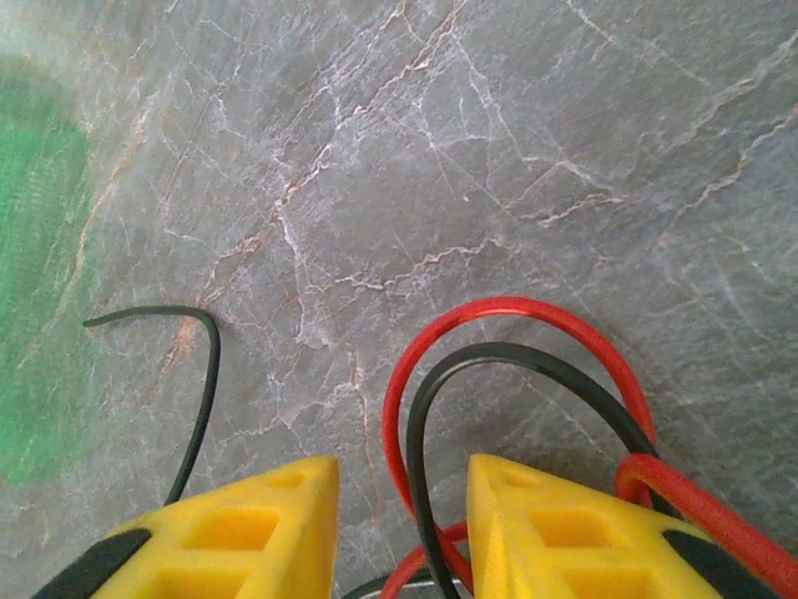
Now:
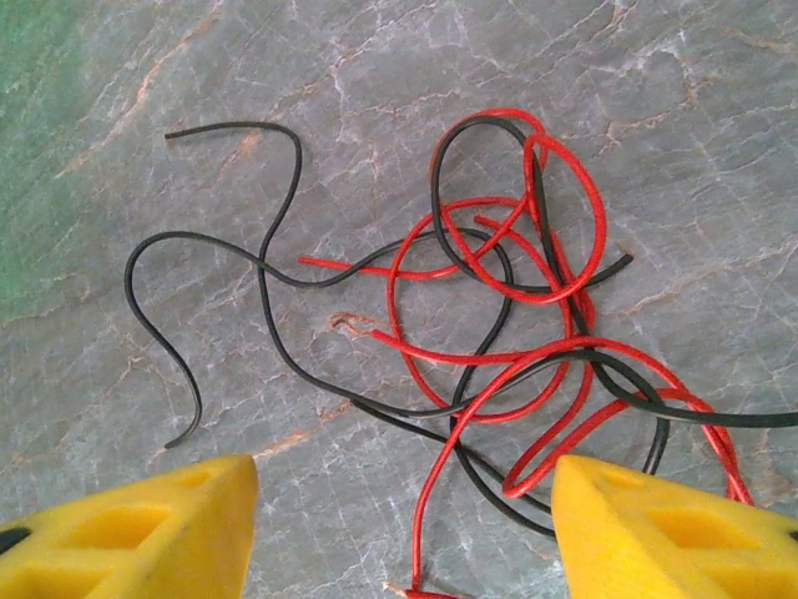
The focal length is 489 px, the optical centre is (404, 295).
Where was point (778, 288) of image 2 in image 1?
out of view
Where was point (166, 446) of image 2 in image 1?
out of view
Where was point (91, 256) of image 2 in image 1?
[48, 484]
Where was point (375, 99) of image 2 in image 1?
[348, 260]
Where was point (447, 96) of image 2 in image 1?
[478, 253]
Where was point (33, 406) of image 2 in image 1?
out of view
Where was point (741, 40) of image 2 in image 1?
out of view
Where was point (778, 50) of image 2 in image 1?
out of view
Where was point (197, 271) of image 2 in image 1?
hidden
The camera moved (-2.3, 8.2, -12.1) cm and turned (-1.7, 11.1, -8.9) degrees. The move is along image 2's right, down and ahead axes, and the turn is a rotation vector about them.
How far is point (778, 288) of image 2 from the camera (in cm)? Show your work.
In image 1: out of view, so can't triangulate
Depth ≈ 16.4 cm
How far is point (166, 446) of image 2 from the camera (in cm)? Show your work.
In image 1: out of view, so can't triangulate
Depth ≈ 27.1 cm
